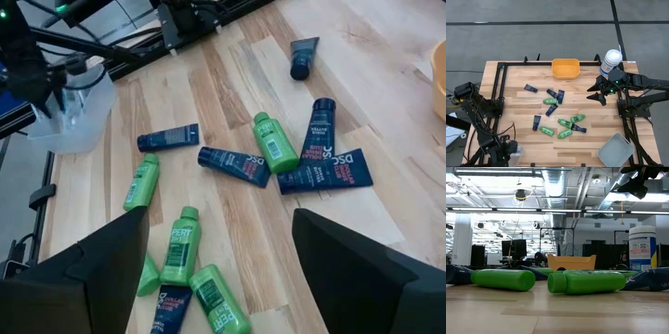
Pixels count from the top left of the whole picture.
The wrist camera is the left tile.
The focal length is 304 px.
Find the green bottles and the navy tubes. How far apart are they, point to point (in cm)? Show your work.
Green bottles: pixel (180, 243), depth ≈ 37.6 cm
Navy tubes: pixel (324, 174), depth ≈ 35.5 cm
Difference across the image ≈ 19.1 cm
Depth difference = 37.6 - 35.5 = 2.1 cm
Distance = √(difference across the image² + depth difference²) = √(19.1² + 2.1²) = 19.2 cm
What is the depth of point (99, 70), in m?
0.63
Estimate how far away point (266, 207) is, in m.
0.38
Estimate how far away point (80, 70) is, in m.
0.53
